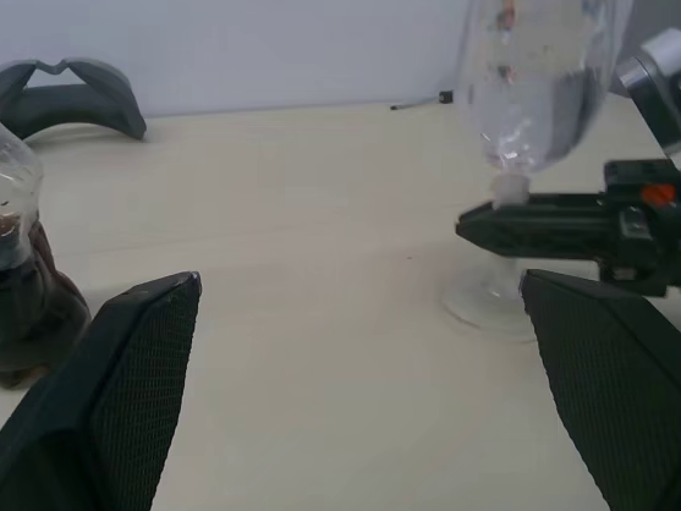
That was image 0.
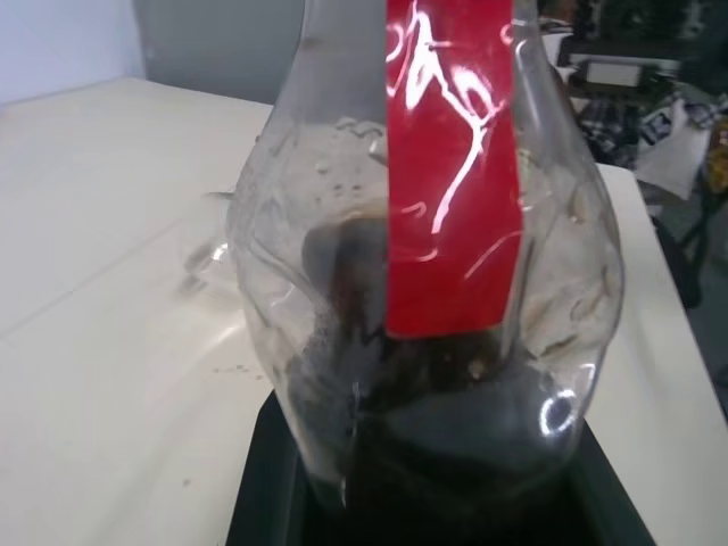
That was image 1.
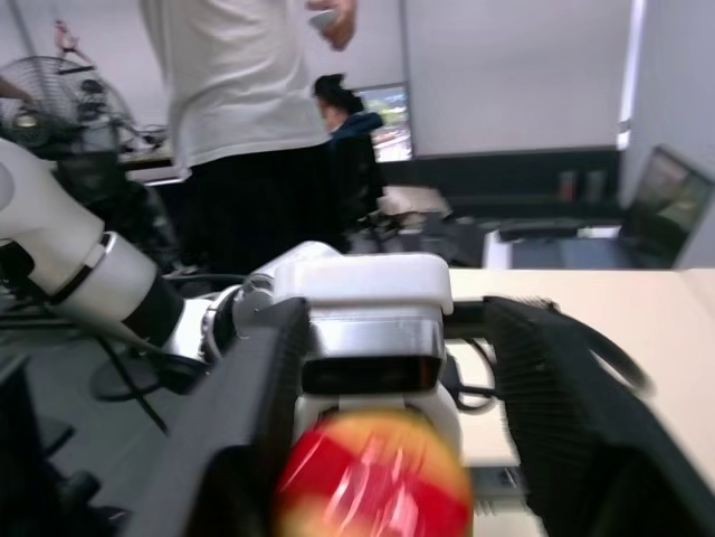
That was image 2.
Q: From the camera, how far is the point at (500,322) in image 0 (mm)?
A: The depth is 293 millimetres.
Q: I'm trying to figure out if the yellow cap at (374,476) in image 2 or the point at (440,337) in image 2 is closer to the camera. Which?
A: Closer: the yellow cap at (374,476) in image 2
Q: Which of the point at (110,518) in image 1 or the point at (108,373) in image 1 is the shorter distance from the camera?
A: The point at (110,518) in image 1 is nearer the lens.
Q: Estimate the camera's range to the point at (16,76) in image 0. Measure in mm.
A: The camera is 520 millimetres from the point at (16,76) in image 0.
